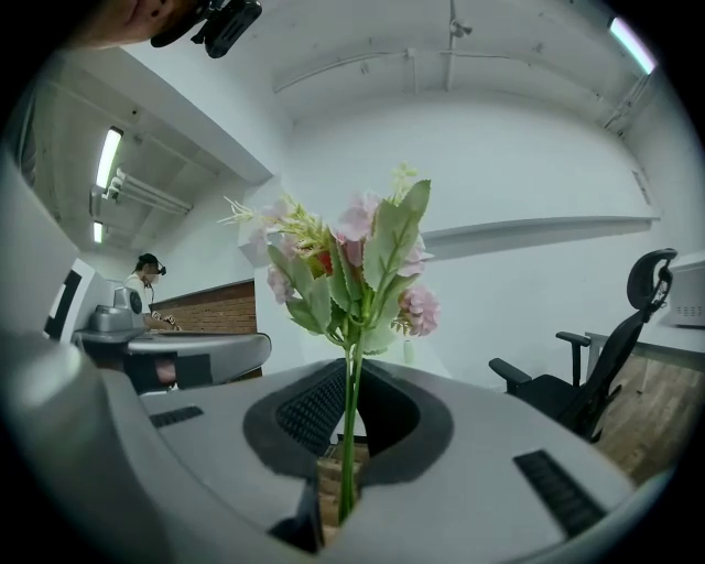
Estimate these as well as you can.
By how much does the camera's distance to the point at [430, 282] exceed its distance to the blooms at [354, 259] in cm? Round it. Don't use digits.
eighty-nine centimetres

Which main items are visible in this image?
Artificial-looking flowers, gripper, office chair, desk, person, ceiling lights.

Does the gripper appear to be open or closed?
The gripper appears to be closed around the stems.

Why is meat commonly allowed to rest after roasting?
Resting allows the juices to redistribute, so that less liquid is lost when the meat is carved.

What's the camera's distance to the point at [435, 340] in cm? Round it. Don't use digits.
ninety-three centimetres

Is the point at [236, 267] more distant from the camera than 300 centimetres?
no

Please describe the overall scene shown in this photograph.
A wide-angle camera looks out over a light grey gripper toward a bunch of flowers with green leaves in a white-walled room. A black office chair stands on the right beside a white desk. On the left, a person wearing dark headgear is in the background near a brown, brick-patterned surface.

